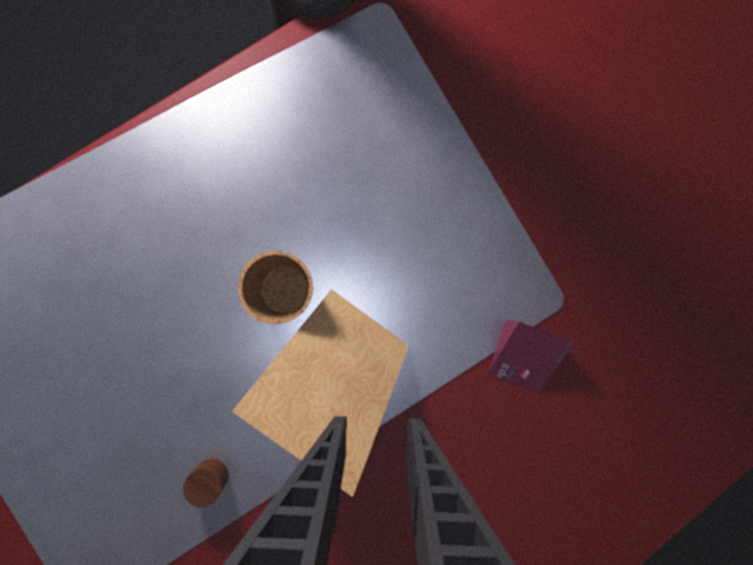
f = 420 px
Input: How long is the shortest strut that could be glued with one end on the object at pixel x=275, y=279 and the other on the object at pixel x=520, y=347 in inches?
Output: 6.4
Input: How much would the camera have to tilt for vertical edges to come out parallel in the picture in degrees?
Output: 84
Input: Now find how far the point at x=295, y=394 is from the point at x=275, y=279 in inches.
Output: 4.5
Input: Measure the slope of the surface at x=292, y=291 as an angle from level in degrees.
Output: 0
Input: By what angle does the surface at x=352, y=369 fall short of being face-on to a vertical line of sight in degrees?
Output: 52
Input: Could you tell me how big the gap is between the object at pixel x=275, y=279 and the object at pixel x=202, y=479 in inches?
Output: 4.8
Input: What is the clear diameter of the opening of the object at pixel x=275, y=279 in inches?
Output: 1.8
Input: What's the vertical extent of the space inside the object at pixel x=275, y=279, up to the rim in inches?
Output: 2.0
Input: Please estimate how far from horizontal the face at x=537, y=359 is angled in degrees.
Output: 29
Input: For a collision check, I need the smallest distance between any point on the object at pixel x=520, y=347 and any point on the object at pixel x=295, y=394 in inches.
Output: 2.9
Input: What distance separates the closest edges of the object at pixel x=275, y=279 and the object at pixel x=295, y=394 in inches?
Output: 0.2
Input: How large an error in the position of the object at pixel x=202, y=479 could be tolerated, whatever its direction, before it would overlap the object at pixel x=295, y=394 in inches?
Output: 3.0
